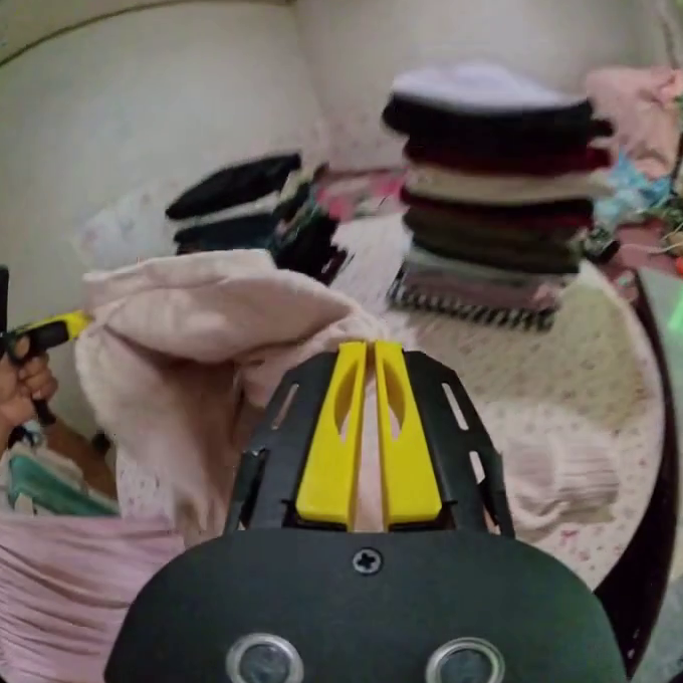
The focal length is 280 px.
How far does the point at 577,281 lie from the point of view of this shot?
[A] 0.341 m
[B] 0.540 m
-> [B]
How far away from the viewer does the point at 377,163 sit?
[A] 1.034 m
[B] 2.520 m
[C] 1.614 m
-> [B]
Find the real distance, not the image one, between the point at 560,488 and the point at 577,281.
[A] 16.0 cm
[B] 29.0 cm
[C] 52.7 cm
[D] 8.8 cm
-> [C]
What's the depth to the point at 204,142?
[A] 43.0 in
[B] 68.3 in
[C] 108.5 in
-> [B]
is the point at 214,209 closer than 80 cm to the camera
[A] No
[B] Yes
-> [B]
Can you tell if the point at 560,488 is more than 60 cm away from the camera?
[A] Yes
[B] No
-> [B]
